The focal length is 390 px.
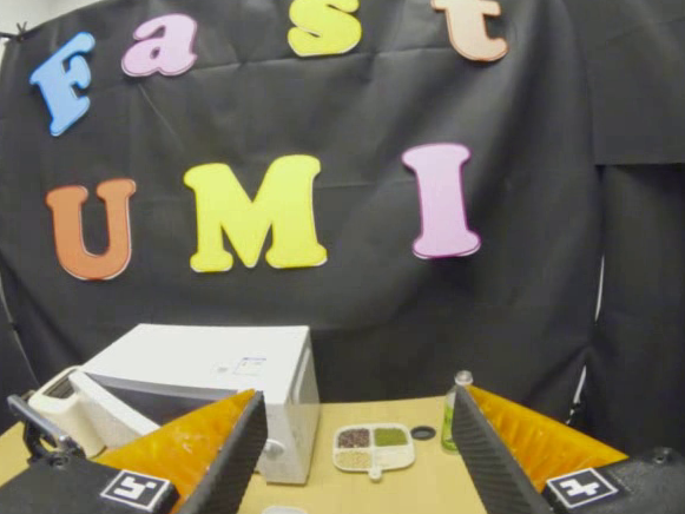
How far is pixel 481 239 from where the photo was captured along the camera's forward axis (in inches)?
34.76

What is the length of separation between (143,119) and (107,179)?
208 millimetres

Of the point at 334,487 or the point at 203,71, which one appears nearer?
the point at 334,487

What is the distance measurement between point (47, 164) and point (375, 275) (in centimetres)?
97.4

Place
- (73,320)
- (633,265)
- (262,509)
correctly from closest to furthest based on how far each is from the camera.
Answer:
(262,509), (633,265), (73,320)

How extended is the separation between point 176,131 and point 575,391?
4.740 ft

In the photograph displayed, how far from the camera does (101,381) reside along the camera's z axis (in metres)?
0.537

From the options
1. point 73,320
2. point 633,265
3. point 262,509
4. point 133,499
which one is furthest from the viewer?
point 73,320

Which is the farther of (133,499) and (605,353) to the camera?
(605,353)

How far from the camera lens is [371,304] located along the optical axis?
3.017 feet

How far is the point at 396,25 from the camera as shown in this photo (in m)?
0.795

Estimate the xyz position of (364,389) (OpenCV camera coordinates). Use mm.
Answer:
(59, 407, 964)

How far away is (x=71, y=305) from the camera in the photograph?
887mm

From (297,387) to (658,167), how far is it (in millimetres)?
928

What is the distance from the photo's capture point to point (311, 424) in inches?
27.46

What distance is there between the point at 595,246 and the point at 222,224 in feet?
3.242

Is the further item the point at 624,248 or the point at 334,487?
the point at 624,248

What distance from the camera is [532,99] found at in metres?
0.795

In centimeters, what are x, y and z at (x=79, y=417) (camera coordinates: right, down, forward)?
(-52.5, 36.8, 55.4)

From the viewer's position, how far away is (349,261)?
3.030ft

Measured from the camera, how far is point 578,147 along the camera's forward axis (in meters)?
0.802

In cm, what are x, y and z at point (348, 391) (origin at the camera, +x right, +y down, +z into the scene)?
(1.5, 41.5, 96.5)

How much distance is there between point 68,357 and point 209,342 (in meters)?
0.596
